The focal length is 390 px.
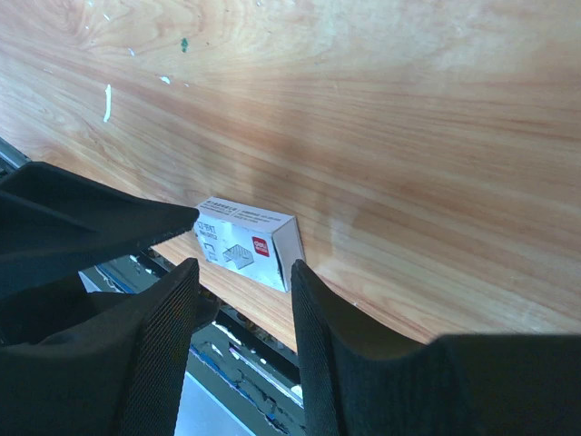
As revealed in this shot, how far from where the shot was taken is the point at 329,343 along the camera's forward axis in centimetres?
7.4

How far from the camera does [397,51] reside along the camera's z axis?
10.5cm

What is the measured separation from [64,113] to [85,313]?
0.162 meters

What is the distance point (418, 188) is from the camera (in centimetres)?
12.0

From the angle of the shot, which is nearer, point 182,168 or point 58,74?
point 182,168

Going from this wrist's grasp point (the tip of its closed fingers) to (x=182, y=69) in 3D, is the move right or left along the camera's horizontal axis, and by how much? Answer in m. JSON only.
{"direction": "left", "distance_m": 0.029}

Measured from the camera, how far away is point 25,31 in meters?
0.251

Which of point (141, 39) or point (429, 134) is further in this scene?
point (141, 39)

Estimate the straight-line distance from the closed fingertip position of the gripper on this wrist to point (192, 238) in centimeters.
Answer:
9.7

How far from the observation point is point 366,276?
15.3 centimetres

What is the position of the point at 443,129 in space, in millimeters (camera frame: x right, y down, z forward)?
(41, -24, 107)

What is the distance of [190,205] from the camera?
21.7 centimetres

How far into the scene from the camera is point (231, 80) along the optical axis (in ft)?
0.488

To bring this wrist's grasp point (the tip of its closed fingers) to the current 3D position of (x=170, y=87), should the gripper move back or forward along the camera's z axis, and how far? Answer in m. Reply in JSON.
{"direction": "forward", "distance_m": 0.028}

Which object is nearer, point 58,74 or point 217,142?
point 217,142

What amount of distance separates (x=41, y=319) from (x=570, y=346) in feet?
0.672

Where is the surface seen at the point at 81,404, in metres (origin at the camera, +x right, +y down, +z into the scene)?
(-0.029, 0.026, 0.052)

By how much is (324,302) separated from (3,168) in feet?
1.782

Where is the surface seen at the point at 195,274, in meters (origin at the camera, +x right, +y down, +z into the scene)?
(-0.033, 0.019, 0.132)

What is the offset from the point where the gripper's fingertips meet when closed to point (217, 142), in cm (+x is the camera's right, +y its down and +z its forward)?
(-1.5, -5.3, 2.5)

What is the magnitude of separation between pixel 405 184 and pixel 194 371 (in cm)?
30.8

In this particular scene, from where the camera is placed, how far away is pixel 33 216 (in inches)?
5.81

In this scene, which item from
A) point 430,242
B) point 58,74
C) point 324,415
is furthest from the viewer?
point 58,74

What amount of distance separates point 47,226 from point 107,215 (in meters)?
0.023

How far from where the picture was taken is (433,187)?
0.117 meters

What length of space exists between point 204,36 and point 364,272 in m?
0.109

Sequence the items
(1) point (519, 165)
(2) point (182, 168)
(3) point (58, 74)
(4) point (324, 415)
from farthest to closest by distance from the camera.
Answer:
(3) point (58, 74) > (2) point (182, 168) > (1) point (519, 165) > (4) point (324, 415)
